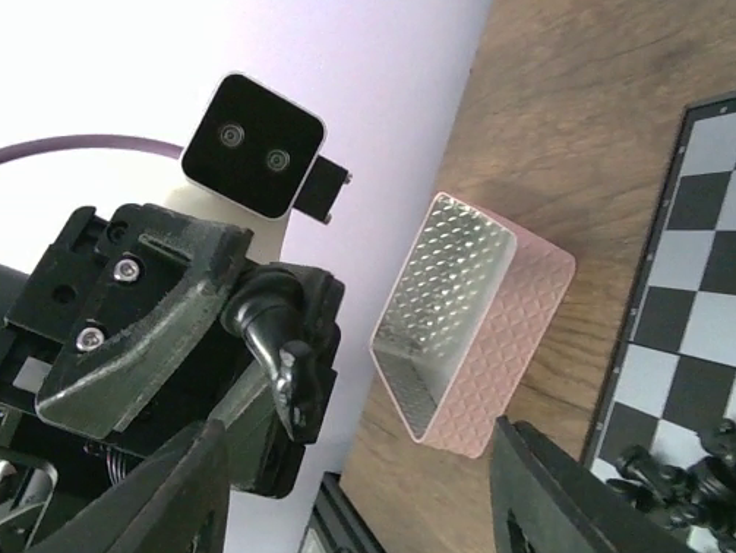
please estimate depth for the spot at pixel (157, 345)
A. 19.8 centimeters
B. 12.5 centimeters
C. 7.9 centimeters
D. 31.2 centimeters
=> B. 12.5 centimeters
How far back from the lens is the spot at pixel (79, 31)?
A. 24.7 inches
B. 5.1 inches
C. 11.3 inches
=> A. 24.7 inches
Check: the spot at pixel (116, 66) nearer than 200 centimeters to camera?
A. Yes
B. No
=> A. Yes
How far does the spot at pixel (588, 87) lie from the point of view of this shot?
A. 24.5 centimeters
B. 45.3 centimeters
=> B. 45.3 centimeters
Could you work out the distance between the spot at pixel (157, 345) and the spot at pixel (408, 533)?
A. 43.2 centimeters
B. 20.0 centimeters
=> A. 43.2 centimeters
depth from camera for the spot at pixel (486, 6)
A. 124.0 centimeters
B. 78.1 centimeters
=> B. 78.1 centimeters
